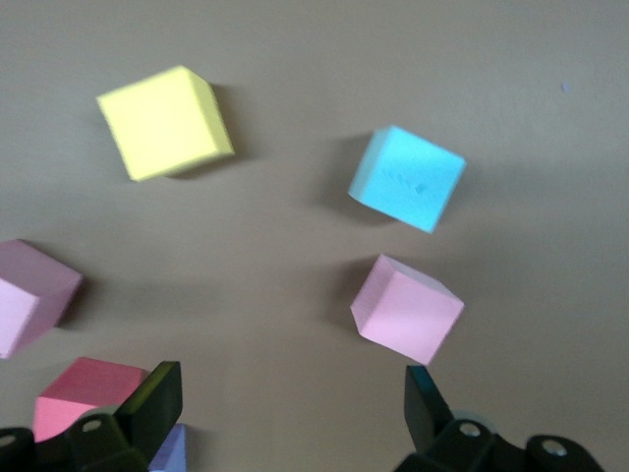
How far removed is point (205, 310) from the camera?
1.162 feet

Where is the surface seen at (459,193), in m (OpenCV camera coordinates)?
(0.128, -0.042, 0.342)

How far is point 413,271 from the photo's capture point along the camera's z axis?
13.18 inches

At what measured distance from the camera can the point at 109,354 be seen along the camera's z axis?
1.177 ft

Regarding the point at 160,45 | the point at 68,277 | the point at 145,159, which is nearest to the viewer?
the point at 145,159

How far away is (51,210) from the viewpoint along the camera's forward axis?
0.33 meters

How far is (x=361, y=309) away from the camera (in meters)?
0.33

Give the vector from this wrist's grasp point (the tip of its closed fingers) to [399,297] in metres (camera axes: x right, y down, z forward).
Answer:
(0.074, -0.017, 0.134)

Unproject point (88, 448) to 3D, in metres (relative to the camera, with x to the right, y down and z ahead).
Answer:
(-0.057, 0.052, 0.094)

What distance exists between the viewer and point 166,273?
345mm

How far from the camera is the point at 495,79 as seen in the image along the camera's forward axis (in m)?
0.32

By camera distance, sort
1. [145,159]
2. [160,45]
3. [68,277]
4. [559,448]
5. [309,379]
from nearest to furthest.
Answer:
[559,448] → [145,159] → [160,45] → [68,277] → [309,379]

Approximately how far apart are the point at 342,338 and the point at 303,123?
7.95 inches

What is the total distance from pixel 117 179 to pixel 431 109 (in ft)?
0.91

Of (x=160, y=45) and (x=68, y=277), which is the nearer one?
(x=160, y=45)

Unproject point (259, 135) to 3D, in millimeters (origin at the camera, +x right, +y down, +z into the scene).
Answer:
(-49, -89, 324)

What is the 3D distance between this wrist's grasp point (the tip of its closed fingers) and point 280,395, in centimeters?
23.2

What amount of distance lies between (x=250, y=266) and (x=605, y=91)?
0.35 metres

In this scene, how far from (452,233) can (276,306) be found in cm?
17.6

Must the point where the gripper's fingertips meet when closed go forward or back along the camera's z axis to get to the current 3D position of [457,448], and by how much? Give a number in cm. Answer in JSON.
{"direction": "back", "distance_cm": 6.8}

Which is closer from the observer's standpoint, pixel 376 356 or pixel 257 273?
pixel 257 273

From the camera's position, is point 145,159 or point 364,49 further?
point 364,49

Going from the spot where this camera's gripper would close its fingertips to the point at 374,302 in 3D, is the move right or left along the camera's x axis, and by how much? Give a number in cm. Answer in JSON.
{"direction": "right", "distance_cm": 5.6}

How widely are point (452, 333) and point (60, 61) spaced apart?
1.373 ft

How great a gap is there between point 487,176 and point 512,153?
0.03 m

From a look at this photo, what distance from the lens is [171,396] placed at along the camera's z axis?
5.59 inches

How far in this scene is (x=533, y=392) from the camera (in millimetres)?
388
